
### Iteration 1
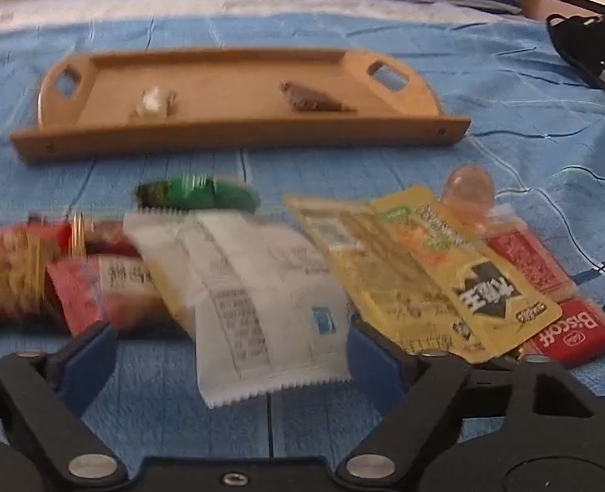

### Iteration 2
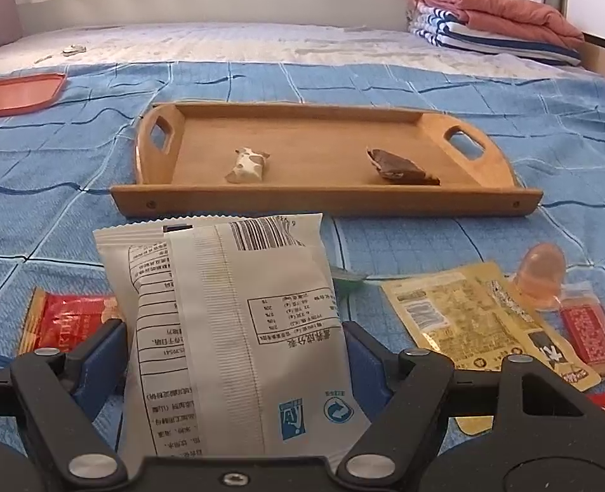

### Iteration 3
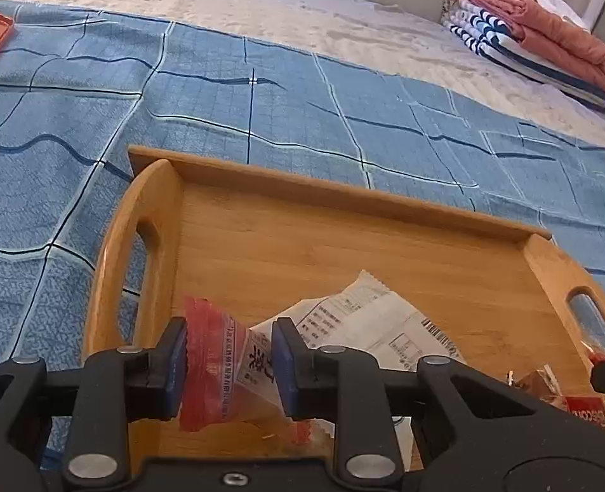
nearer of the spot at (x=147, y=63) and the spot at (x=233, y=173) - The spot at (x=233, y=173)
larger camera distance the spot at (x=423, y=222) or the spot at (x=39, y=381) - The spot at (x=423, y=222)
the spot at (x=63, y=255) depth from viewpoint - 23 cm
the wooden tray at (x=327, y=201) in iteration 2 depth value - 38 cm
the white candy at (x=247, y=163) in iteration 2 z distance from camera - 41 cm
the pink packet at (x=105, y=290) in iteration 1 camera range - 18 cm
